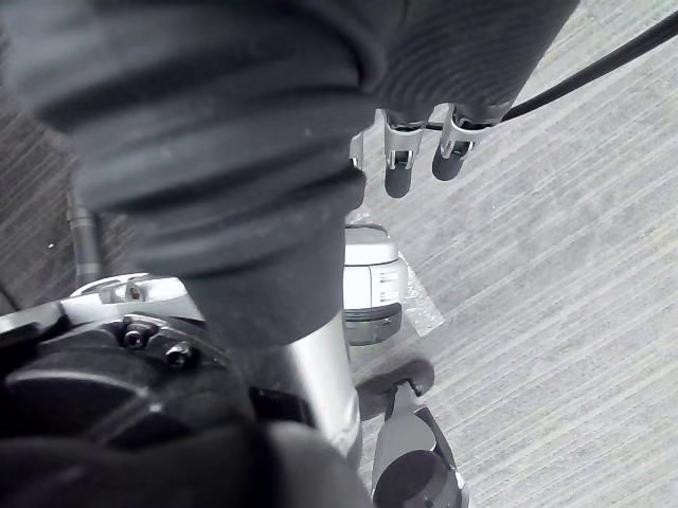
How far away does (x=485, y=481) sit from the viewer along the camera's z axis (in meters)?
0.63

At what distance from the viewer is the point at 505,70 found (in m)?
0.07

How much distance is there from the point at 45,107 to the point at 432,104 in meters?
0.08

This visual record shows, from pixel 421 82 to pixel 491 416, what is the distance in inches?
27.59

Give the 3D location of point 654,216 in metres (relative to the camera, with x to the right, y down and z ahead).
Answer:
(0.565, -0.086, 0.555)

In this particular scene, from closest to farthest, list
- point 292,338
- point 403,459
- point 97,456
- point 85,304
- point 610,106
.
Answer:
point 97,456 < point 292,338 < point 85,304 < point 403,459 < point 610,106

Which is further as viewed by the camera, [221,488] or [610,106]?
[610,106]

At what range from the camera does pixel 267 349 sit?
6.0cm

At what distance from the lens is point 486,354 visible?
60.6 cm

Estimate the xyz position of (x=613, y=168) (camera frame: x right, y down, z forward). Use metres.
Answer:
(0.490, -0.167, 0.553)

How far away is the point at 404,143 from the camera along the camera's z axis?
0.17 metres

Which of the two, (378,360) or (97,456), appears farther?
(378,360)

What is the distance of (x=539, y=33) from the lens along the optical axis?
0.07 metres

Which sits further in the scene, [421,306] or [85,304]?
[421,306]

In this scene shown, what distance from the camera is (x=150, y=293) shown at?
11.5 centimetres

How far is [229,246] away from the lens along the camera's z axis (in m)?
0.05

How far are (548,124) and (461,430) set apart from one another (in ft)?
1.90

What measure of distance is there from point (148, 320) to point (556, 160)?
0.67 m

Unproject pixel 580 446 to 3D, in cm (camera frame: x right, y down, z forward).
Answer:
(47.4, 34.3, 60.5)

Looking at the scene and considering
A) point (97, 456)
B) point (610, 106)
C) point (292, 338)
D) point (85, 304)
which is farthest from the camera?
point (610, 106)

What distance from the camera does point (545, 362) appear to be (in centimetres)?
59.7

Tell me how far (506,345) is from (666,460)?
15.17 inches

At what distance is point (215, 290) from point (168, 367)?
42 mm
